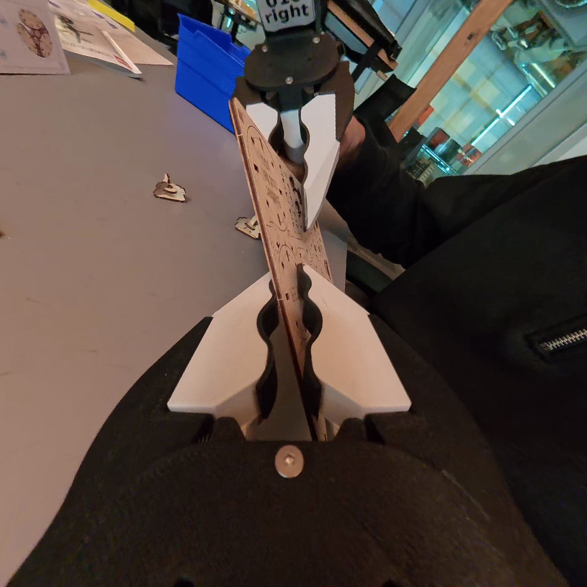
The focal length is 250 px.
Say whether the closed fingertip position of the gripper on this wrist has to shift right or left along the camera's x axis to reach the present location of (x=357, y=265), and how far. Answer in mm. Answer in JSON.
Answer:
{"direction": "right", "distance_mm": 139}

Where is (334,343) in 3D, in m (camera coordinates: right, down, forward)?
(0.014, 0.017, 0.083)

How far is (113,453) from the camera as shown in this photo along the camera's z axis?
0.179 ft

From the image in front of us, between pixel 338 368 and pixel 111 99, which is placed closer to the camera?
pixel 338 368

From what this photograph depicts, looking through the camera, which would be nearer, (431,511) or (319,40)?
(431,511)

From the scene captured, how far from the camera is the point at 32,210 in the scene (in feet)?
0.603

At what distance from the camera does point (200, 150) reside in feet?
1.221

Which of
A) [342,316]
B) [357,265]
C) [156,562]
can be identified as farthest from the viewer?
[357,265]

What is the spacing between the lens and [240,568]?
38 millimetres

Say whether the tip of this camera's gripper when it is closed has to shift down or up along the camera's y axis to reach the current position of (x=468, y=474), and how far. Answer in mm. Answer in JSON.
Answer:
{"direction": "down", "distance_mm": 53}

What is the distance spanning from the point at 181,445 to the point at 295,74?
236 millimetres

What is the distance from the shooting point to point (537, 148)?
8.555 ft

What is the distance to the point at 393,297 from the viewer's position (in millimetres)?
342

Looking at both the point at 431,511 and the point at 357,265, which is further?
the point at 357,265

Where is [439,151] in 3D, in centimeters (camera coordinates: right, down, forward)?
(277.2, -268.5, 466.7)

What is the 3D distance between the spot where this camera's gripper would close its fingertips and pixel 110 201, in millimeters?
199

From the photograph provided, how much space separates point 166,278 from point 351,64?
13.900 ft

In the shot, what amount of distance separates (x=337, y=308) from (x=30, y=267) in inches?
7.89

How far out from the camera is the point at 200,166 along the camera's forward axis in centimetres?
34.7

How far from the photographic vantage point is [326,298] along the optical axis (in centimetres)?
10.6

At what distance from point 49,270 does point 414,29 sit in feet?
22.317

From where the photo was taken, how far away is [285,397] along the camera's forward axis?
0.202 meters

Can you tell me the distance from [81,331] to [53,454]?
0.220ft

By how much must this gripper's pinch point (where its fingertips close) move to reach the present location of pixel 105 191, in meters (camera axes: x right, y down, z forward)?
(-0.177, -0.081, 0.078)

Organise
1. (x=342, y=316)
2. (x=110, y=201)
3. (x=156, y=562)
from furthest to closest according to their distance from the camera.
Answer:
1. (x=110, y=201)
2. (x=342, y=316)
3. (x=156, y=562)

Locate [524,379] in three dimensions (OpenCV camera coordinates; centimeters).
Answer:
(18.1, 6.7, 19.3)

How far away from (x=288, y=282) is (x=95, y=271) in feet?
0.511
